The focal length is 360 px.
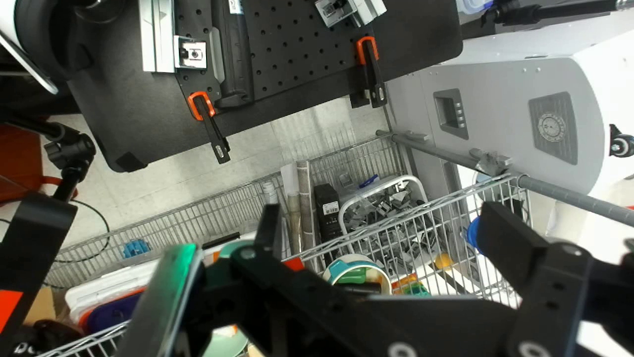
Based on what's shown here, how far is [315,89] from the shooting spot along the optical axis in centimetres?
58.4

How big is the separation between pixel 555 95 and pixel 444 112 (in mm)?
376

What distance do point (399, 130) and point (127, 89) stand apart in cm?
99.0

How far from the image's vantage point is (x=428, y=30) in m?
0.590

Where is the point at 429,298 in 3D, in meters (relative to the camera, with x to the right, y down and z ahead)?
(0.031, 0.033, 0.098)

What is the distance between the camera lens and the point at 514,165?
0.779 meters

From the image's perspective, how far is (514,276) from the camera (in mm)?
134

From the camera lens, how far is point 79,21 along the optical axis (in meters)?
0.484

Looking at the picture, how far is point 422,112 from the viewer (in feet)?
3.617

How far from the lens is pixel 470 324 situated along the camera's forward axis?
8.7cm

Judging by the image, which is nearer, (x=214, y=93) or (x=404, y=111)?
(x=214, y=93)

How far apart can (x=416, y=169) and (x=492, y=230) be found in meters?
1.179

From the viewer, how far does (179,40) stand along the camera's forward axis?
1.640ft

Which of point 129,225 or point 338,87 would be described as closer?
point 338,87

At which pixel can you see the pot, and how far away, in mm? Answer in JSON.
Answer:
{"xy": [354, 258], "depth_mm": 679}

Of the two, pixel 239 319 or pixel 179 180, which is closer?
pixel 239 319

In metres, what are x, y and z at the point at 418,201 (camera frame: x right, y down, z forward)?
(0.353, 0.080, 1.255)

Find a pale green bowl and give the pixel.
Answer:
(229,347)

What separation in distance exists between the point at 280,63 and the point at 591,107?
48.1 cm
